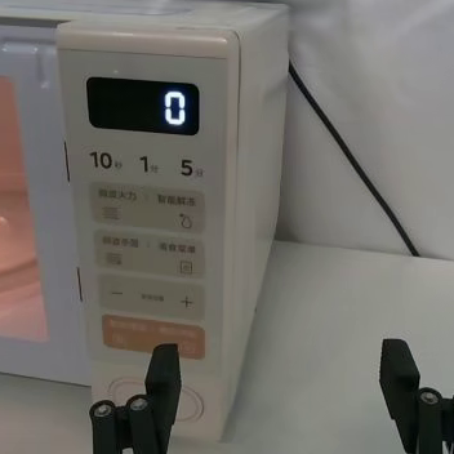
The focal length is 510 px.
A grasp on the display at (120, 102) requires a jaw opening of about 2.3 centimeters.
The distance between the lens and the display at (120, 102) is 23.2 centimeters.
